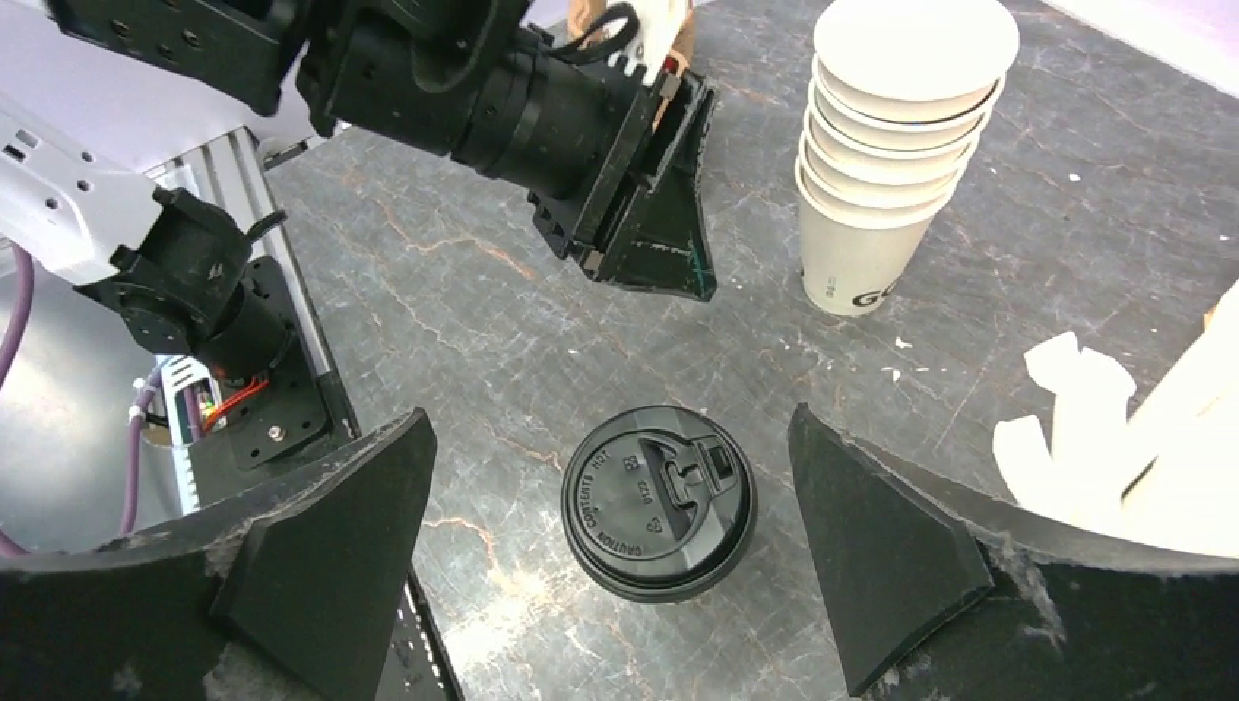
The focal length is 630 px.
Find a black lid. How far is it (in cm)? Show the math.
Pixel: (659, 488)
Edges: (658, 406), (658, 602)
Size in pixels = 602 - 406 = 196 px
Actual size ≈ 8.6 cm
Distance = focal length × actual size / size in pixels = 630 × 8.6 / 196 = 27.6 cm
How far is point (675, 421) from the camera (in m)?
0.294
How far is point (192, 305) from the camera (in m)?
0.388
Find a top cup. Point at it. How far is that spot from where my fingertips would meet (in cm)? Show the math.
Where the fingertips would meet: pixel (609, 423), depth ≈ 15.0 cm
Top cup: pixel (913, 54), depth ≈ 28.2 cm
Forward = object depth - fingertip depth = 28.2 - 15.0 = 13.2 cm
Right of the fingertips ≈ 13.5 cm
Down from the fingertips ≈ -15.1 cm
Straight-line distance = √(forward² + right² + down²) = √(13.2² + 13.5² + (-15.1)²) = 24.2 cm
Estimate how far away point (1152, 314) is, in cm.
40.9
